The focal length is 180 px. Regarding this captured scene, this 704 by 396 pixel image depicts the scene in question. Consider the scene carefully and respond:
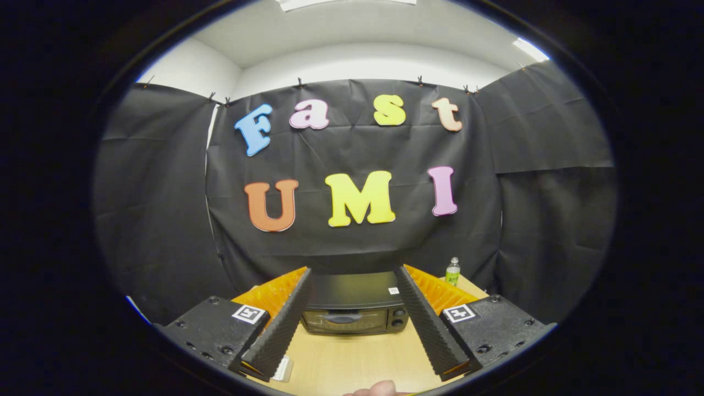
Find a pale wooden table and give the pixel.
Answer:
[352, 357]

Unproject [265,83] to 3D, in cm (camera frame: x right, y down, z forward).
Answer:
(-70.1, -102.9, 91.7)

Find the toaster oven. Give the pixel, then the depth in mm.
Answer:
[355, 305], 420 mm

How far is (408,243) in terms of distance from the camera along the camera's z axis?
2.929ft

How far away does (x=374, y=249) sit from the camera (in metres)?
0.889

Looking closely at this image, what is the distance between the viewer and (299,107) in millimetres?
918

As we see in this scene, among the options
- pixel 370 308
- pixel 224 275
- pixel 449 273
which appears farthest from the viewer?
pixel 224 275

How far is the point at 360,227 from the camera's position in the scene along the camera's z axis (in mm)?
904

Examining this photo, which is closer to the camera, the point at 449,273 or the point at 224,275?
the point at 449,273

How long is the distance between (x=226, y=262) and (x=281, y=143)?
34.89 inches

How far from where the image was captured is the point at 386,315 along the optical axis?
0.399m

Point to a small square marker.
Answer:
(249, 314)

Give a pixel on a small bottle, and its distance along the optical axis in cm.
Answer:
(452,273), 59.0 cm

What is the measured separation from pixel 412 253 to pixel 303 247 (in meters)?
0.587

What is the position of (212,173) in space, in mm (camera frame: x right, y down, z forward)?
(-896, -191, 802)

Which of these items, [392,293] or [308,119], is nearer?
[392,293]

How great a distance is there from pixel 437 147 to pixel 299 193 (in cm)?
84.7

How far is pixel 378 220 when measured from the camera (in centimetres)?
91.1

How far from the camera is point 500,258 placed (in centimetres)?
82.0

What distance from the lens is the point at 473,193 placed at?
2.978ft

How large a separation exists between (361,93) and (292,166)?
69.7 cm
